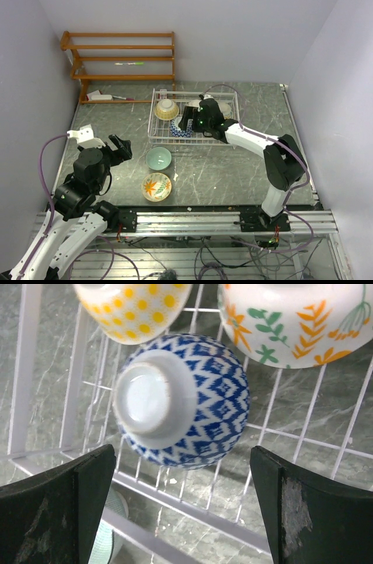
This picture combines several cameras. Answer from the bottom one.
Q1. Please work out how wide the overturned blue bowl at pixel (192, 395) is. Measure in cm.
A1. 9.9 cm

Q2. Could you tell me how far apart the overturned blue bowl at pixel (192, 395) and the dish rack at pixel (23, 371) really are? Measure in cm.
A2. 17.3 cm

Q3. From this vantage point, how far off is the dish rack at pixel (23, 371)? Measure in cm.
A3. 21.1 cm

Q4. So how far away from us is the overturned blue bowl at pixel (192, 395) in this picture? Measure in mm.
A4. 145 mm

